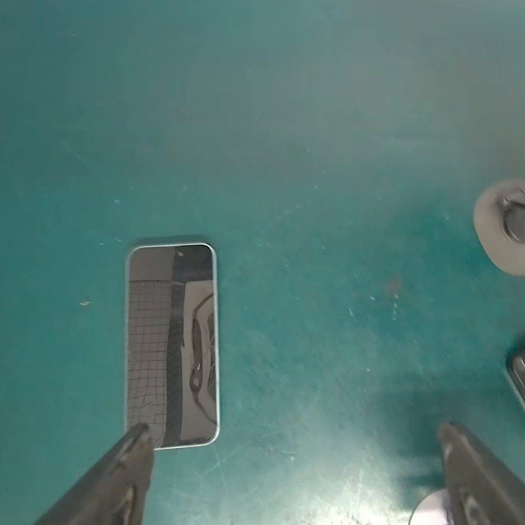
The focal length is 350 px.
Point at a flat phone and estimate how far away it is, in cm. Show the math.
Pixel: (172, 346)
Opposite edges: (126, 347), (217, 346)
Span in the image = sqrt((217 - 126)^2 + (347 - 346)^2) = 91 px
Real span: about 7.3 cm
Distance from the camera = focal length * real span / span in the image = 350 * 7.3 / 91 = 28.1 cm
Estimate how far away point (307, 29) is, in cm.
35.0
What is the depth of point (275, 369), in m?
0.289
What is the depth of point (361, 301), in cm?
30.3
